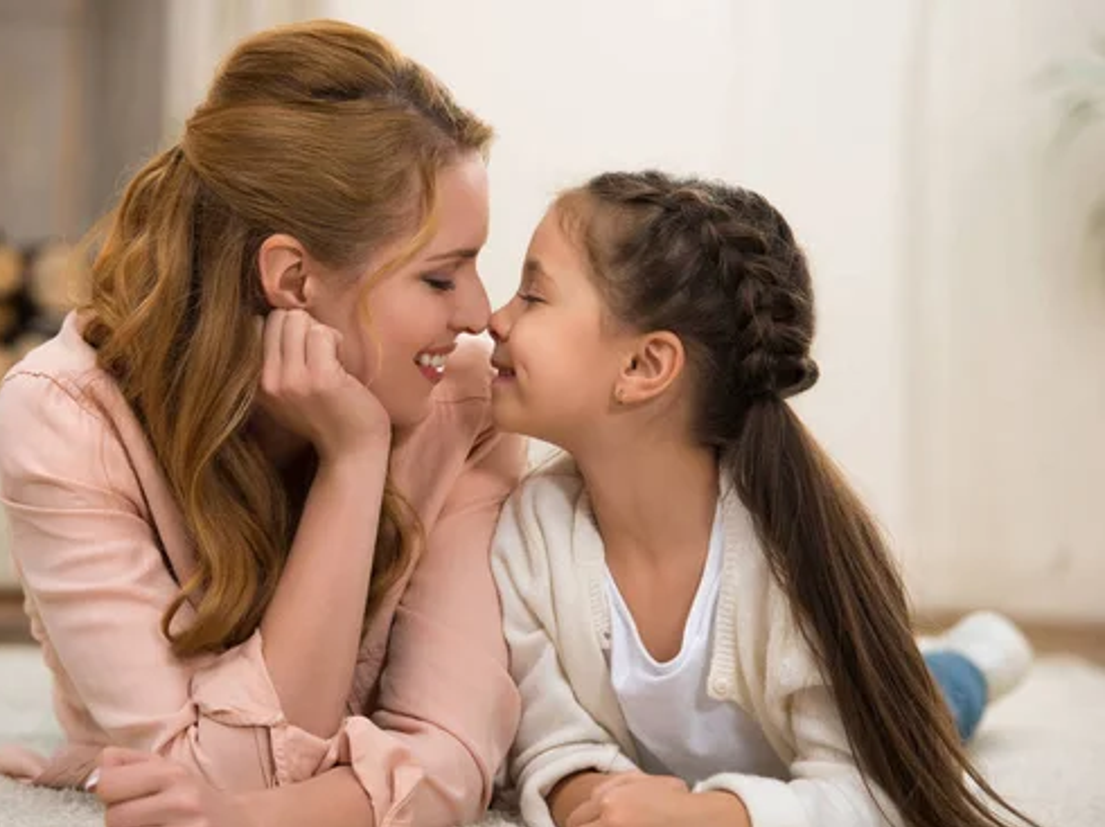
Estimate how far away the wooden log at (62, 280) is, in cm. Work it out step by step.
Edge pixels: (57, 241), (57, 319)
True span ≈ 18.4 cm
Span in pixels = 319 - 241 = 78 px
Focal length ≈ 1670 px
Depth = focal length × true span / span in pixels = 1670 × 18.4 / 78 = 393.9 cm
